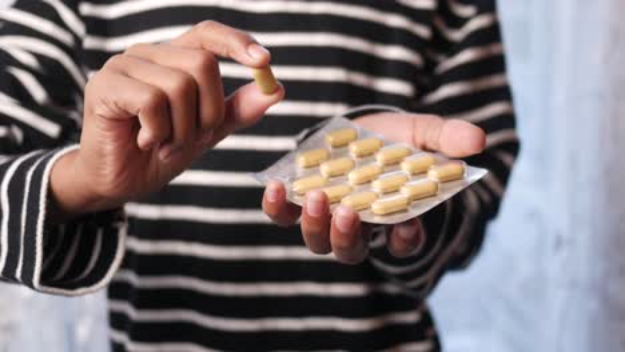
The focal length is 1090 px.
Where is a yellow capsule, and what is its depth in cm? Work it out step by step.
Pixel: (359, 200)
Edge pixels: (341, 203), (377, 196)
Size in the image = √((377 − 341)² + (203 − 196)²) = 37 px
Physical size ≈ 1.8 cm
Depth = focal length × physical size / size in the image = 1090 × 1.8 / 37 = 53.0 cm
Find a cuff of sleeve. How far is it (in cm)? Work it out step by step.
Pixel: (66, 243)
Edge pixels: (32, 170), (94, 291)
Size in the image = √((94 − 32)² + (291 − 170)²) = 136 px
Physical size ≈ 7.2 cm
Depth = focal length × physical size / size in the image = 1090 × 7.2 / 136 = 57.7 cm
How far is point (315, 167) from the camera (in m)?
0.588
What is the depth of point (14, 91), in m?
0.609
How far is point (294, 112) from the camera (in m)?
0.656
